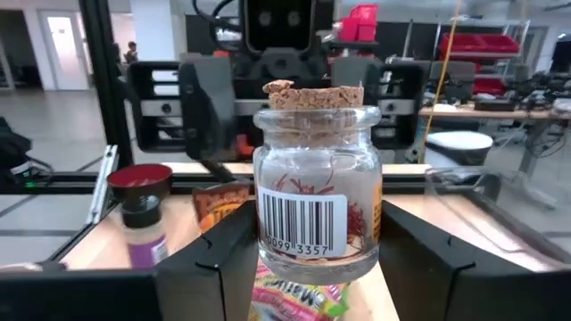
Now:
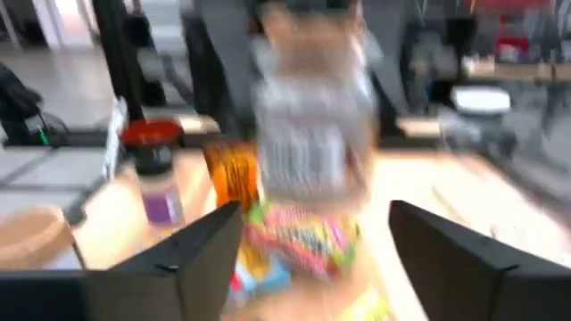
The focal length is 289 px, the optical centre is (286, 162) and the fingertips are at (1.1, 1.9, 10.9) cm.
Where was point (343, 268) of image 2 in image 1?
[335, 317]
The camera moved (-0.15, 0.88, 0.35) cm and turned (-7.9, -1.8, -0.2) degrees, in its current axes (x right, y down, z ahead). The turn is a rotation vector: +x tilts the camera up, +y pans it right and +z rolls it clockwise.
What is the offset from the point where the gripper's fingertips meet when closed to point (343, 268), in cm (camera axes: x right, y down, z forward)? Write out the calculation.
Match in image 1: (335, 317)
Lens distortion: small
Without the rotation = (335, 317) rotated by (7.9, 1.8, 0.2) degrees = (341, 270)
Disparity in x = 341 − 343 = -2 px, too small to triangulate
Depth by eye ≈ 31.3 cm
Right of the camera = (x − centre x) × depth / focal length = (343 − 286) × 31.3 / 289 = 6.2 cm
Down from the camera = (y − centre y) × depth / focal length = (268 − 162) × 31.3 / 289 = 11.5 cm
Offset = (right, down, depth) − fingertips = (6.2, 11.5, 31.3) − (1.1, 1.9, 10.9) = (5.1, 9.6, 20.4) cm
Between the fingers? no
